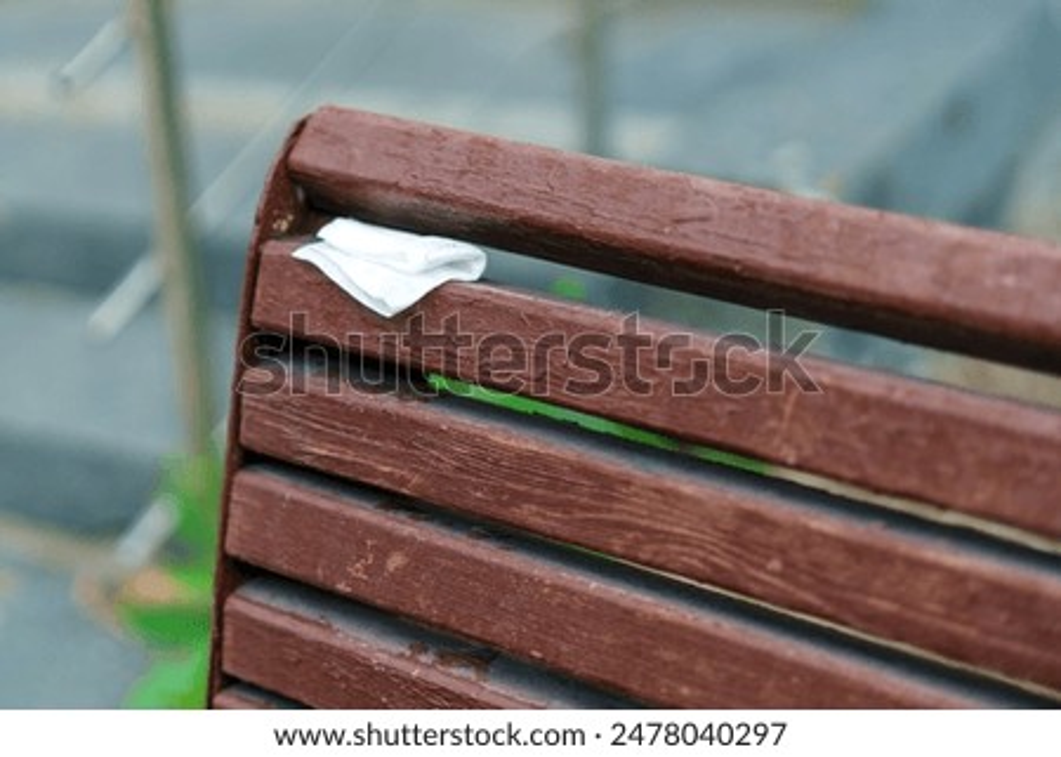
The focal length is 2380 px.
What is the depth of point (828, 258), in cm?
113.8
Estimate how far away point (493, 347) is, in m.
1.234
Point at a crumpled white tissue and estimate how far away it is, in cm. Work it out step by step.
Pixel: (390, 262)
Endpoints: (295, 255), (484, 270)
Size in the image = sqrt((484 - 295)**2 + (270 - 255)**2) = 190 px
Actual size ~ 10.0 cm
Depth = focal length * actual size / size in the image = 2380 * 10.0 / 190 = 125.3 cm
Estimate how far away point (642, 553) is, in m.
1.210
